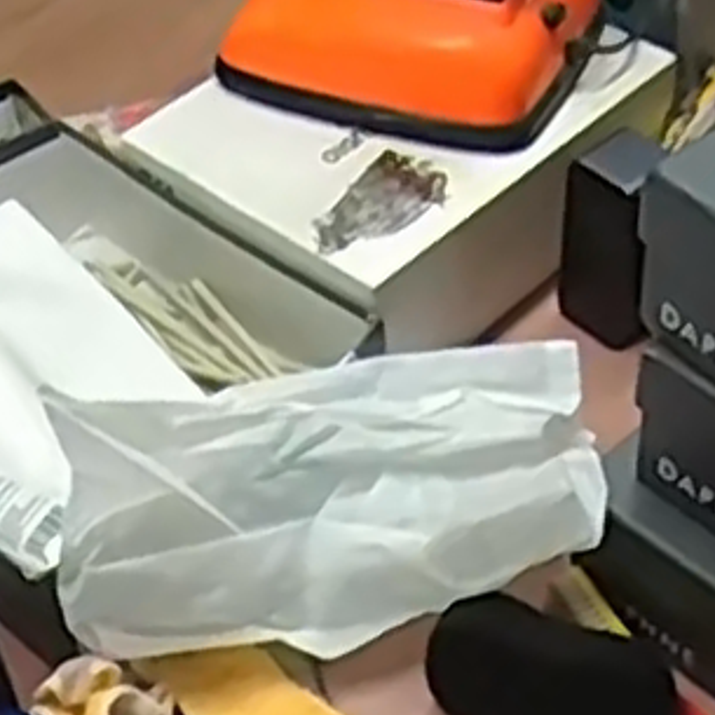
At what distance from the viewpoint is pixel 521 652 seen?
0.748 metres

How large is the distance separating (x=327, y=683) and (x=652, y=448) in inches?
8.38

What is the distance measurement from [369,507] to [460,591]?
0.222 ft

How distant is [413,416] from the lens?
780 mm

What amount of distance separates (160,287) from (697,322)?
1.423ft

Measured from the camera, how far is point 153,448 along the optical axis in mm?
735

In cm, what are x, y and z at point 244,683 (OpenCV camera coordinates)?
(-6.0, 17.3, 76.1)

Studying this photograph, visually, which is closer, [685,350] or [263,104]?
[685,350]

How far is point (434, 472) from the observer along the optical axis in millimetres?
778

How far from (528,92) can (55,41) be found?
0.562 meters

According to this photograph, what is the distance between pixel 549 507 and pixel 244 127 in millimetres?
357

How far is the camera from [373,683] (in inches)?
30.04

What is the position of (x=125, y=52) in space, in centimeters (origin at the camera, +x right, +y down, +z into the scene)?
(-20.3, -26.5, 130.8)

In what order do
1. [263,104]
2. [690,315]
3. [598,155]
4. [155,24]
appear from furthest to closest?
1. [155,24]
2. [263,104]
3. [598,155]
4. [690,315]

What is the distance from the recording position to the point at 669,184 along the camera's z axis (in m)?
0.625

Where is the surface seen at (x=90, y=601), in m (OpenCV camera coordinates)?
(-0.133, 0.121, 0.718)

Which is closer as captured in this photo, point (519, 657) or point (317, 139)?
point (519, 657)

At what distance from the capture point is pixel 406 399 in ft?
2.588

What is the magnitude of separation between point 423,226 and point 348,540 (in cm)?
21.1

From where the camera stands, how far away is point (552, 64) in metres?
0.902

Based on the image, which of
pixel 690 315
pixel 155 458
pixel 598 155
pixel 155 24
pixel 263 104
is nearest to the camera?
pixel 690 315

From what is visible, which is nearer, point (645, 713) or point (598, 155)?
point (645, 713)

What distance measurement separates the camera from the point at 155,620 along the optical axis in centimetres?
72.6
